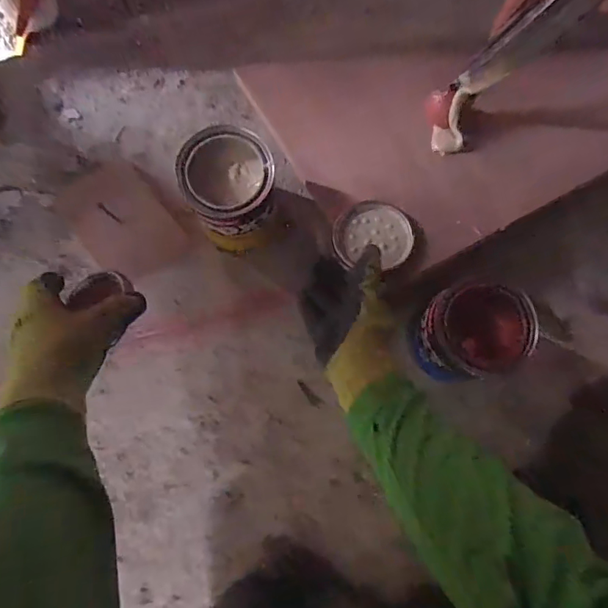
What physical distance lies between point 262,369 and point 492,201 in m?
0.370

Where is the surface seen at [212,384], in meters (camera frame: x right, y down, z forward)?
(-0.113, 0.100, 0.571)

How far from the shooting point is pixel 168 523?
0.552 m

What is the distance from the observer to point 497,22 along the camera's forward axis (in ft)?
1.666

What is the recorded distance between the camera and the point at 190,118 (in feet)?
2.111

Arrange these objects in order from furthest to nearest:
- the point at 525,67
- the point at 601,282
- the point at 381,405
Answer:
the point at 601,282 > the point at 525,67 > the point at 381,405

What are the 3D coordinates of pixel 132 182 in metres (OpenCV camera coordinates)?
(-0.232, -0.164, 0.622)

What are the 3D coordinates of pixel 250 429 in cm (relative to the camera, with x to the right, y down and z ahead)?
(-6.4, 15.1, 55.6)

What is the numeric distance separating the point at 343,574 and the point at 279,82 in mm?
633

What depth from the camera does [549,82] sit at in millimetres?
530

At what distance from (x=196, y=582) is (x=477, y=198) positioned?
1.931 ft

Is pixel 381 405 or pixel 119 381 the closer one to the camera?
pixel 381 405

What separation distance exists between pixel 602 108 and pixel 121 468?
710 mm

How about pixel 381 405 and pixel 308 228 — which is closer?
pixel 381 405

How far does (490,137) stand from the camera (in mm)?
575

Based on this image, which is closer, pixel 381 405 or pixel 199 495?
pixel 381 405

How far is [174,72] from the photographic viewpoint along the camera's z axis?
0.647 meters

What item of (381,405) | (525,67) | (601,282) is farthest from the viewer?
(601,282)

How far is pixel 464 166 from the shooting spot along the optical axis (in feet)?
1.963

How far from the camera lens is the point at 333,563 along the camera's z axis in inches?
20.51

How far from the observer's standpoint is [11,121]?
0.612 meters

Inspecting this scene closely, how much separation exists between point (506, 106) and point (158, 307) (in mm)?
498

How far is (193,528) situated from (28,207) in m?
0.460
